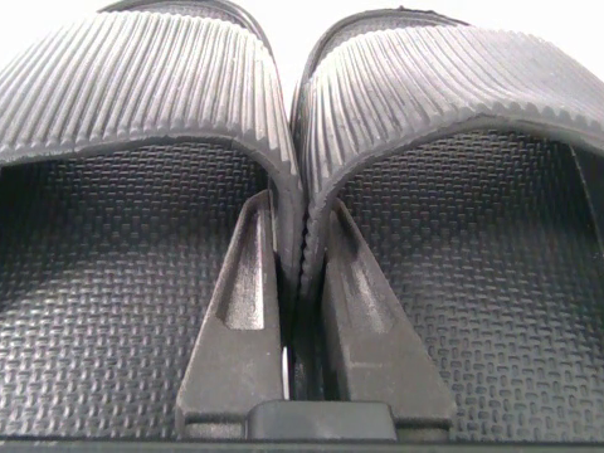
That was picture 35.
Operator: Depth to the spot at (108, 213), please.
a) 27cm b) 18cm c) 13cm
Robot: c) 13cm
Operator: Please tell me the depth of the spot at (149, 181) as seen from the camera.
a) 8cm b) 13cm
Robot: b) 13cm
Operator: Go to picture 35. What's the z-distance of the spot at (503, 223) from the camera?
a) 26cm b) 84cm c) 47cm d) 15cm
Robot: d) 15cm
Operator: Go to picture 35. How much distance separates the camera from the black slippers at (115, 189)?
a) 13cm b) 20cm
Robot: a) 13cm
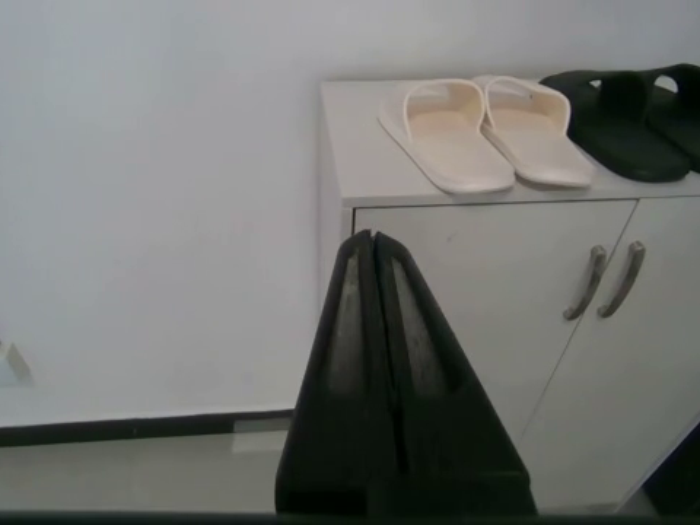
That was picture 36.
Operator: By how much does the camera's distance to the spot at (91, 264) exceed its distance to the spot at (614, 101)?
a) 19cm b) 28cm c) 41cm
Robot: a) 19cm
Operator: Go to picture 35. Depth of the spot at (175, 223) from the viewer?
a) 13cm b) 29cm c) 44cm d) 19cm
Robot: a) 13cm
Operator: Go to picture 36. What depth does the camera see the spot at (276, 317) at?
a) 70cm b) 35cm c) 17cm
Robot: a) 70cm
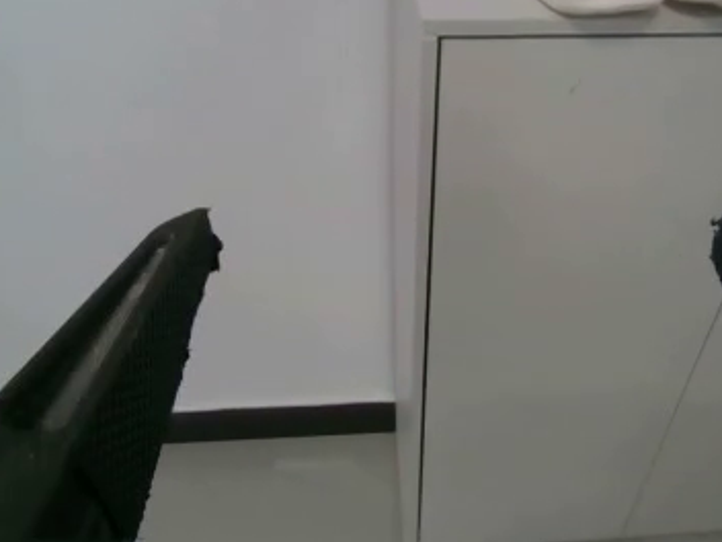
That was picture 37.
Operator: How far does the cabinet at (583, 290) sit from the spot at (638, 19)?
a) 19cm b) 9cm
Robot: a) 19cm
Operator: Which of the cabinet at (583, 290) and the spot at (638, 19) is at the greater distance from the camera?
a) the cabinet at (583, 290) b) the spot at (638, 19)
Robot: a) the cabinet at (583, 290)
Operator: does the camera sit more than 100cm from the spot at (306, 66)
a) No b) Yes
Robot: a) No
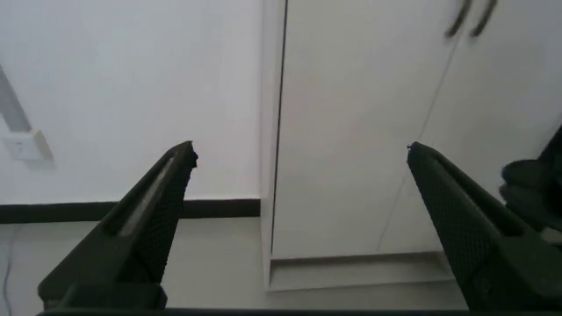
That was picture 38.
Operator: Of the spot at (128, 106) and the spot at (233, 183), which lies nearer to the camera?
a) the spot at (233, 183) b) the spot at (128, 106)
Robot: b) the spot at (128, 106)
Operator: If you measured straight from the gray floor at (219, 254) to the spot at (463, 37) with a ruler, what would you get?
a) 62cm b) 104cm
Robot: a) 62cm
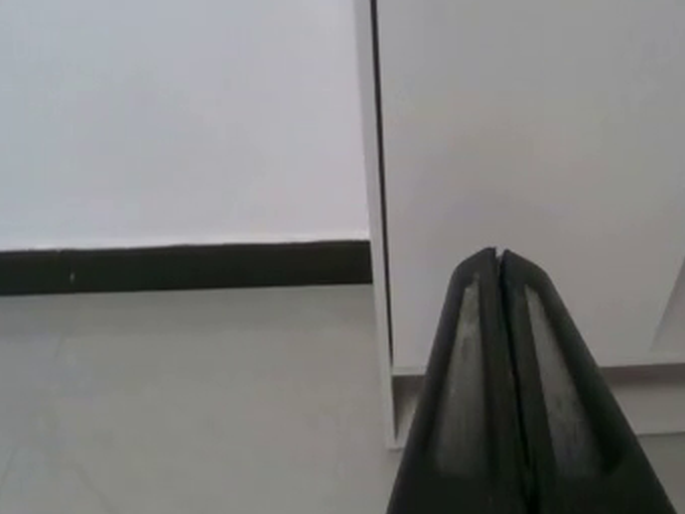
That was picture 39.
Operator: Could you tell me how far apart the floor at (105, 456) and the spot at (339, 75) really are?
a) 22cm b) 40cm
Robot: b) 40cm
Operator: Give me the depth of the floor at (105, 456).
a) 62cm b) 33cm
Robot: a) 62cm
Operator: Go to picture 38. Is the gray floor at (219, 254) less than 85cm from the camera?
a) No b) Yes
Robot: b) Yes
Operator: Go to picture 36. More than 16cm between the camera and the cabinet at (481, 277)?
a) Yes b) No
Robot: a) Yes
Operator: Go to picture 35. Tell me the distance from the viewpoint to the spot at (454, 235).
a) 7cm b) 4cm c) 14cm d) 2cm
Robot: c) 14cm
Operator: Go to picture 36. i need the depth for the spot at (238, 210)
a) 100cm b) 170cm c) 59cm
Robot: c) 59cm
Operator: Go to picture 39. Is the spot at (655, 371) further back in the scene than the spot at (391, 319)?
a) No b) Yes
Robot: b) Yes
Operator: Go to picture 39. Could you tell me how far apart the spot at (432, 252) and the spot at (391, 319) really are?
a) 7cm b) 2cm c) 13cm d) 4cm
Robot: a) 7cm
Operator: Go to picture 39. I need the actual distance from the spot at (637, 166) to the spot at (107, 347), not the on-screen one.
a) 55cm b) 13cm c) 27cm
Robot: a) 55cm
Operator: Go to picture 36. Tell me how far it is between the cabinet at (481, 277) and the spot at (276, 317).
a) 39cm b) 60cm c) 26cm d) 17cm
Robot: a) 39cm
